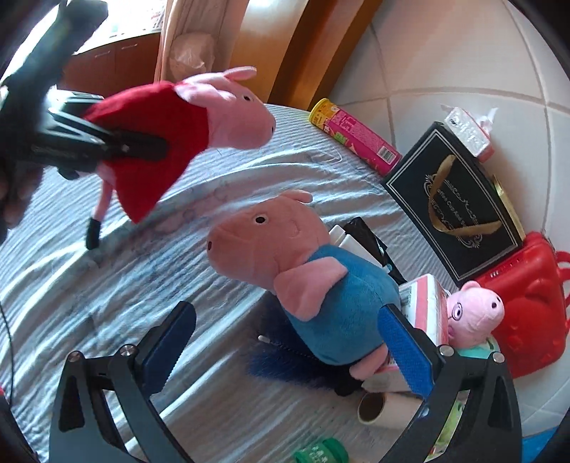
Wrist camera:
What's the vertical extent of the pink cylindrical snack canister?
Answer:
5.7 cm.
